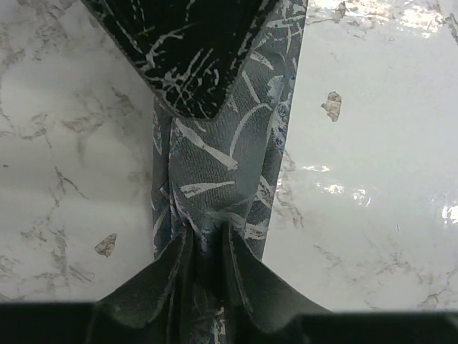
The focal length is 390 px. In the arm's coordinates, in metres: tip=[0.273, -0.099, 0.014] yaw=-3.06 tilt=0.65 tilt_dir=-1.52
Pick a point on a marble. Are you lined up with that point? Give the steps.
Marble: pixel (19, 112)
Where the gripper would land if lowered straight down: (207, 234)
Gap right in the image ≈ -0.068 m
Gap up in the image ≈ 0.047 m
Image right, in the arm's axes = (cos(yaw), sin(yaw)) = (cos(-3.06), sin(-3.06)) = (-0.997, -0.082)
Image up, in the arm's axes = (-sin(yaw), cos(yaw)) = (0.082, -0.997)
Move = gap right × image right + gap up × image up = -0.068 × (-0.997, -0.082) + 0.047 × (0.082, -0.997) = (0.072, -0.041) m
Target = tip + move = (0.273, -0.099) + (0.072, -0.041) = (0.345, -0.140) m
Distance to move = √(0.072² + (-0.041)²) = 0.083 m
Lined up (within 0.02 m)? 0.083 ≥ 0.02, so no
